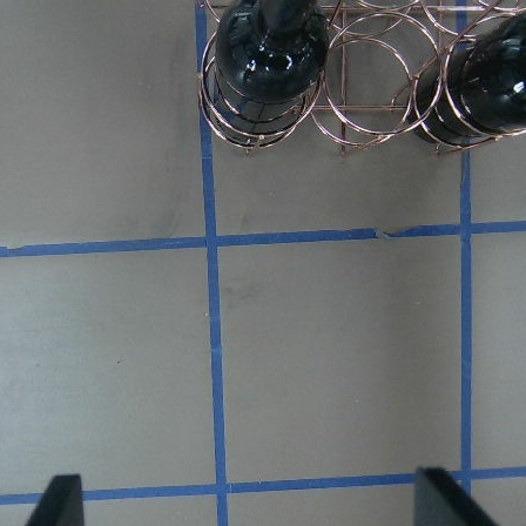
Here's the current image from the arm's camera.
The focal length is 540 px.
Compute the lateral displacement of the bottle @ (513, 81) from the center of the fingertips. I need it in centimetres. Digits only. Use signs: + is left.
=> -18.0
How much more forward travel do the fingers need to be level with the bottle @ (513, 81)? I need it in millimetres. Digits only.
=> 192
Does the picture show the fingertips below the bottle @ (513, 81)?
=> yes
